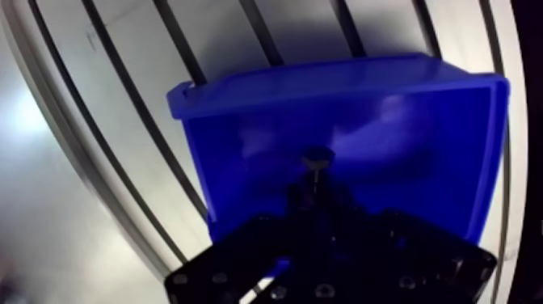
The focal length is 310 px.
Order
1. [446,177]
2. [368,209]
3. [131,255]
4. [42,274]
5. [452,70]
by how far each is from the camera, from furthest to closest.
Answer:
[42,274] → [131,255] → [368,209] → [446,177] → [452,70]

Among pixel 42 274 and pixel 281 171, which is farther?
pixel 42 274

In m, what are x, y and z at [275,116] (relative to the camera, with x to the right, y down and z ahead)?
(0.010, -0.025, 0.198)

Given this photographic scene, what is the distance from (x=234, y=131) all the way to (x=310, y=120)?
0.050m

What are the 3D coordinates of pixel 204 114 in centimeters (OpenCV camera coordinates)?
(-2.4, -1.8, 13.2)

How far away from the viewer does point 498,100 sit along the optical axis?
10.9cm

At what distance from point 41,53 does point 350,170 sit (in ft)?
0.847

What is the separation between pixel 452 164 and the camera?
0.545 ft

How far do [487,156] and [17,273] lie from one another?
546mm

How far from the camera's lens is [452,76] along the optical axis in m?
0.119

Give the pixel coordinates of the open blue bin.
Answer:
[267, 80]

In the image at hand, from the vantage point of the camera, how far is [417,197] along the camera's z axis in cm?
19.7

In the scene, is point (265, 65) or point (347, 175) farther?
point (347, 175)

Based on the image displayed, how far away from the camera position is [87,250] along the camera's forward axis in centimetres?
27.5

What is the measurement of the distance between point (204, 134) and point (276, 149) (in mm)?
53

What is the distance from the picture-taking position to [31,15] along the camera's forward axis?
18.2 centimetres

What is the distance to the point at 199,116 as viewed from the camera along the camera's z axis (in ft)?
0.435

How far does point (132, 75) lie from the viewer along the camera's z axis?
19.8 cm

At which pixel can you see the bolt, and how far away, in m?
(317, 160), 0.164 m
